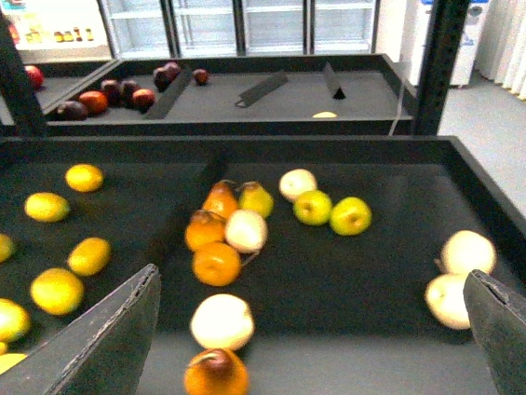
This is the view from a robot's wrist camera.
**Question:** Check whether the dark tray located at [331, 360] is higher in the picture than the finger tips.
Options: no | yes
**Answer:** no

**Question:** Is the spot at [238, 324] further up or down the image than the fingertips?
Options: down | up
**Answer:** down

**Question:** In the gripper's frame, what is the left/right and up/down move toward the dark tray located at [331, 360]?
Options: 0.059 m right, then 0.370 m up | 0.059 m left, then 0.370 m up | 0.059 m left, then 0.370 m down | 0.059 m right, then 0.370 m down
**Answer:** 0.059 m right, then 0.370 m down

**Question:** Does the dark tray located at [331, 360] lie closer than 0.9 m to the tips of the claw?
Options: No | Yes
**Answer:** Yes

